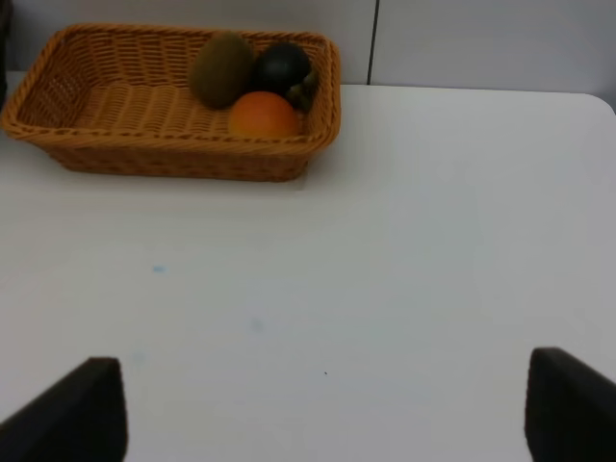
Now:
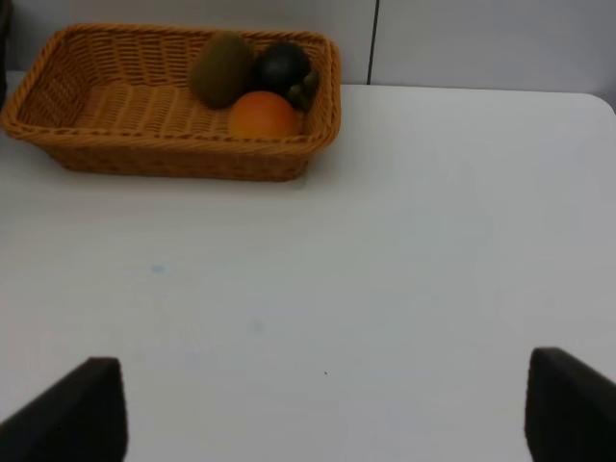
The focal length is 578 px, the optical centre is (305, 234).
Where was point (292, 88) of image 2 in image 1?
[292, 88]
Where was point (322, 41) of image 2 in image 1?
[322, 42]
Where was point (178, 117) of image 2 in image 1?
[178, 118]
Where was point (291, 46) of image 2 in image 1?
[291, 47]
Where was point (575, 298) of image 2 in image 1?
[575, 299]
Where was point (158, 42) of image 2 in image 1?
[158, 43]
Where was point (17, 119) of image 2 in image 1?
[17, 120]
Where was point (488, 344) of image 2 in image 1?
[488, 344]
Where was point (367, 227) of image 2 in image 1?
[367, 227]
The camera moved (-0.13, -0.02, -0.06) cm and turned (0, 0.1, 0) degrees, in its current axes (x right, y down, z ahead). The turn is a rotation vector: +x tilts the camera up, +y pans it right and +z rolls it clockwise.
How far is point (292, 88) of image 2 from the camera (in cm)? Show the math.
Match in image 1: (292, 88)
Lens distortion: small
Corrected for the turn = (292, 88) rotated by (0, -0.1, 0) degrees = (291, 88)
Parallax in x = 291 - 292 = -1 px, too small to triangulate
Depth by eye ≈ 65.3 cm
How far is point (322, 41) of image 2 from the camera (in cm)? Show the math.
Match in image 1: (322, 42)
Lens distortion: small
Corrected for the turn = (322, 42) rotated by (0, -0.1, 0) degrees = (321, 42)
Parallax in x = 321 - 322 = -1 px, too small to triangulate
Depth by eye ≈ 68.4 cm
